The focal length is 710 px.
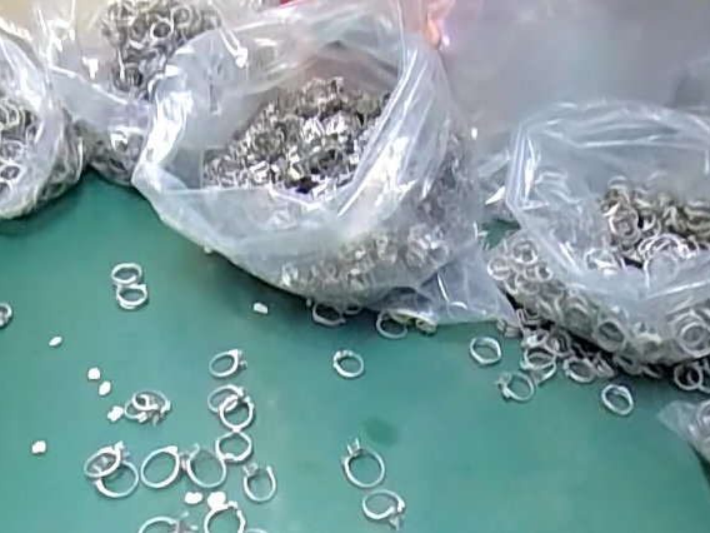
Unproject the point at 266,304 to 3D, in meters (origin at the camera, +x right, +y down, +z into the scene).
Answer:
(-0.063, 0.027, 0.503)

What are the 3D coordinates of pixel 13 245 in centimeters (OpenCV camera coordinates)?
(-25.6, -1.5, 52.3)

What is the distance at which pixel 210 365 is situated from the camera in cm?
45.1

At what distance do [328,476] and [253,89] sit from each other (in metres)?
0.28

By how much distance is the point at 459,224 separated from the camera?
19.49 inches

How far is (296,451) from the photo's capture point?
41.1 cm

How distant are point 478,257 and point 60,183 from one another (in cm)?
33.7

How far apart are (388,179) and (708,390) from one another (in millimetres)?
255

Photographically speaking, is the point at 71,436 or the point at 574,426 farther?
the point at 574,426

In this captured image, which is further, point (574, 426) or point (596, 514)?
point (574, 426)

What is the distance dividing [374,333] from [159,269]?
0.538ft

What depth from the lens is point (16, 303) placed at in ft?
1.55

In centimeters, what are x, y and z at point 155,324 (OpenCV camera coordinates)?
(-13.5, 3.9, 47.7)

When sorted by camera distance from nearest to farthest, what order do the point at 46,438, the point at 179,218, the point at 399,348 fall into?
1. the point at 46,438
2. the point at 179,218
3. the point at 399,348

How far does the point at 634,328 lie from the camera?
17.81 inches

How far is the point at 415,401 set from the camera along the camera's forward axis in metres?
0.45

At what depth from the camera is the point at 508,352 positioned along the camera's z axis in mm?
483

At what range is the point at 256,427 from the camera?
41.9 centimetres

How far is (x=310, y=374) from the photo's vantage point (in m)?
0.46

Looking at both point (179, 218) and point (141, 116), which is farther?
point (141, 116)

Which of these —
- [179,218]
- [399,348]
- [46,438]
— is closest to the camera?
[46,438]

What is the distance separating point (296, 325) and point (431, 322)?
93 millimetres

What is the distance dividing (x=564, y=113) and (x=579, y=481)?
0.23 meters
